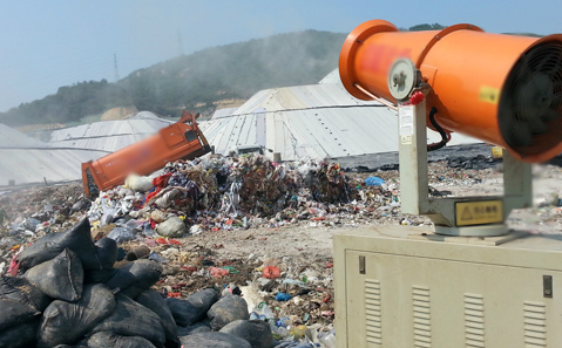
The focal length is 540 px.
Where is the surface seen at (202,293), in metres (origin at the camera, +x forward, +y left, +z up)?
(4.06, 0.60, -0.91)

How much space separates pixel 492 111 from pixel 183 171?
893 centimetres

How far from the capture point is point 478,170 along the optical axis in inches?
628

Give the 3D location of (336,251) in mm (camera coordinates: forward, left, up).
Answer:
(2783, -286, -403)

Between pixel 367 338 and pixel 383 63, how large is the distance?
1.43 metres

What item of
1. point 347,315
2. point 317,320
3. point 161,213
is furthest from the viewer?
point 161,213

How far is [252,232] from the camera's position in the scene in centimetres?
925

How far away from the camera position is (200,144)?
40.3 ft

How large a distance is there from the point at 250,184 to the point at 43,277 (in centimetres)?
770

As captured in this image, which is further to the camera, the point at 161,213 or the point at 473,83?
the point at 161,213

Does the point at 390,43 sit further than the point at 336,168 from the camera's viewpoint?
No

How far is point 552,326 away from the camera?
214 cm

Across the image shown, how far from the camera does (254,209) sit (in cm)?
1066

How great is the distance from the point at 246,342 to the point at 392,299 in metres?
1.18

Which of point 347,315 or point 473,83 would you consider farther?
point 347,315

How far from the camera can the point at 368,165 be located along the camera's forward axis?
18449mm

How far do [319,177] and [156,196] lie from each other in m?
3.45

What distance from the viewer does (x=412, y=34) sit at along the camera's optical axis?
2839mm

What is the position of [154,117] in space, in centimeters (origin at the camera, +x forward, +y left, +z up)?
(3486, 827, 367)

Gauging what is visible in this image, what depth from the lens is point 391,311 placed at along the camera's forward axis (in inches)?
102

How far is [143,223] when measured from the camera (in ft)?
30.8

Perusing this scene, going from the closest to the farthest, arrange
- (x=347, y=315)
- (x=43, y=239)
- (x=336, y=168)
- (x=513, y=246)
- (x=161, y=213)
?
1. (x=513, y=246)
2. (x=347, y=315)
3. (x=43, y=239)
4. (x=161, y=213)
5. (x=336, y=168)

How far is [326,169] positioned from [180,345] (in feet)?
27.9
